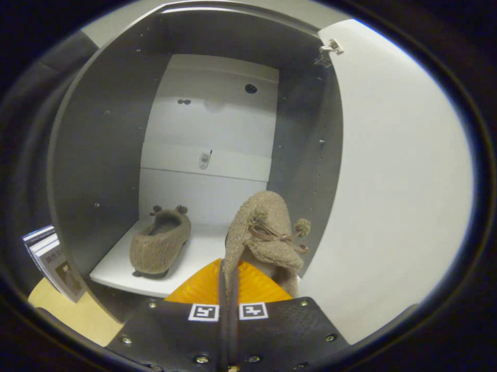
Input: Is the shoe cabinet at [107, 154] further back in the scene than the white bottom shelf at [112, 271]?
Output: Yes
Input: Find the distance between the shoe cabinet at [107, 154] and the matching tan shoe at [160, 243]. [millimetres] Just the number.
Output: 185
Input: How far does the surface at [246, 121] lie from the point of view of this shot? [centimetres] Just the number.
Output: 43.7
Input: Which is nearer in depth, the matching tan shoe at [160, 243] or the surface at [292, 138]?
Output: matching tan shoe at [160, 243]
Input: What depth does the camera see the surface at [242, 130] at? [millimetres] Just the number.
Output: 438
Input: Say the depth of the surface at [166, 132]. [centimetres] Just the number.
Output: 37.9
